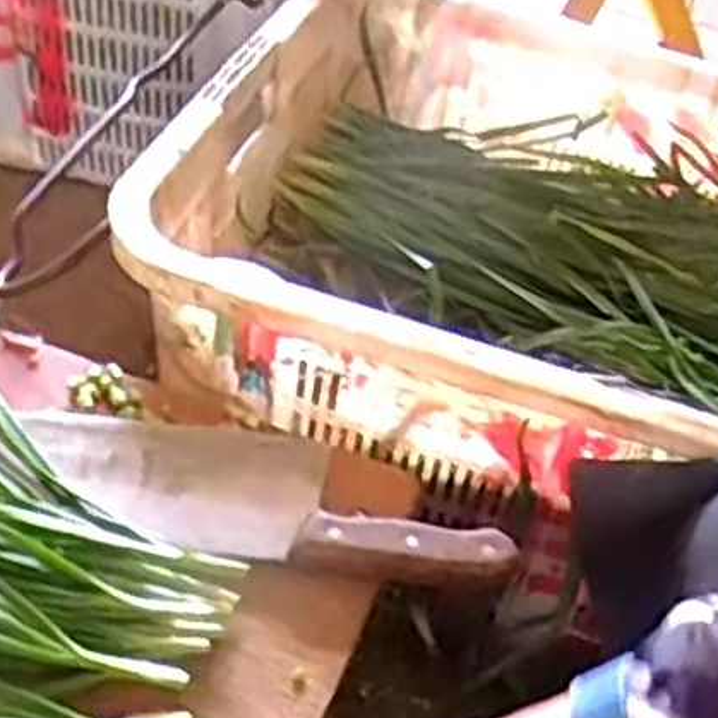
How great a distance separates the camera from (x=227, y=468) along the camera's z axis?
0.664 meters

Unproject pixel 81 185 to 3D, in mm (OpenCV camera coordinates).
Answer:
(-328, -204, 1385)

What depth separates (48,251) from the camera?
1.362 meters

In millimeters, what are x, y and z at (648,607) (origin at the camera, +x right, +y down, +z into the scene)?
(177, 152, 671)

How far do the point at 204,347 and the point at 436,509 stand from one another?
7.80 inches

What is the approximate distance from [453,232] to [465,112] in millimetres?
195

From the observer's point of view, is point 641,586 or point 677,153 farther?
point 677,153

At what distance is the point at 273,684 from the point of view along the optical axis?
574mm

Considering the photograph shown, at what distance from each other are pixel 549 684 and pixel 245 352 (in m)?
0.354

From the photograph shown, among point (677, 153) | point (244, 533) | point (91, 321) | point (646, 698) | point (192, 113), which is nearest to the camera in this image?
point (646, 698)

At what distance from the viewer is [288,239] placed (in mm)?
982

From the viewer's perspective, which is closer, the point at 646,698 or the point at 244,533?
the point at 646,698

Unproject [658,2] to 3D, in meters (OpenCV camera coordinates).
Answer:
(0.445, -0.527, 1.658)

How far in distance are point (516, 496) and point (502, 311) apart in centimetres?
21.1

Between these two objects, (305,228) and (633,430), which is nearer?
(633,430)

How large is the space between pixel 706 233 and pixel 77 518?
0.644 m

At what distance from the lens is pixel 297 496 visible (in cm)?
64.4

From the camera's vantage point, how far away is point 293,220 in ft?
3.236

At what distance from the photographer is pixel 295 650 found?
0.591 meters

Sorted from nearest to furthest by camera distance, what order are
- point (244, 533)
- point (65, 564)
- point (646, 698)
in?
point (646, 698) → point (65, 564) → point (244, 533)

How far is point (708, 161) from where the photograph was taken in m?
1.054

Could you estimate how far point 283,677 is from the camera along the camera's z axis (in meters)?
0.577

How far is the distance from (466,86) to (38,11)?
480 millimetres
